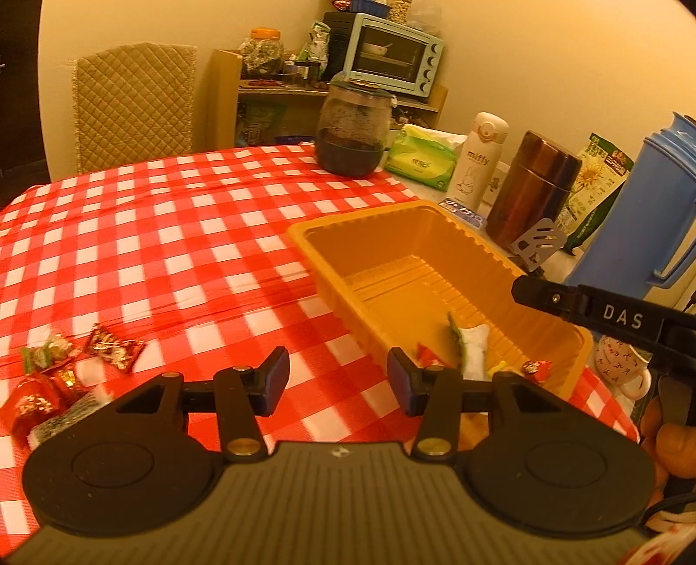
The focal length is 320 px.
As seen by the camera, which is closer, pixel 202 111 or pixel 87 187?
pixel 87 187

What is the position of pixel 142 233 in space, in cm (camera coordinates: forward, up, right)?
(33.5, 4.9, -23.4)

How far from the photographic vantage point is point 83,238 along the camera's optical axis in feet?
1.001

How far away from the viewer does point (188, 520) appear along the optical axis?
0.037 metres

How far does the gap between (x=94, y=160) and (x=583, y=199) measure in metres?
1.345

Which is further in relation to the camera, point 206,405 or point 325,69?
point 325,69

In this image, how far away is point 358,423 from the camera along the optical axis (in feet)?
0.752

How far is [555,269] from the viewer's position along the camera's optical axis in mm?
491

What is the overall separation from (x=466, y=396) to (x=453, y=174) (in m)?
0.577

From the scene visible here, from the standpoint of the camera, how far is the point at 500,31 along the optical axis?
2.794 ft

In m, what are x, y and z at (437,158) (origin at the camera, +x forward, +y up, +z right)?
(0.588, 0.226, 0.193)

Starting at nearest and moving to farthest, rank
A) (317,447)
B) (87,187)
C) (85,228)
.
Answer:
1. (317,447)
2. (85,228)
3. (87,187)

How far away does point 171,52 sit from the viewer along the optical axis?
75.5cm

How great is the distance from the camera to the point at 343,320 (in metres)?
0.294

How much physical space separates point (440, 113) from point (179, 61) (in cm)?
107.1

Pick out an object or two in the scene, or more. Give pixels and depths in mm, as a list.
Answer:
- yellow tray [500, 261]: 333 mm

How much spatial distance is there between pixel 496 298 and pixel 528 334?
5.6 cm

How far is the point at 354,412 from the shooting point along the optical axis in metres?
0.237
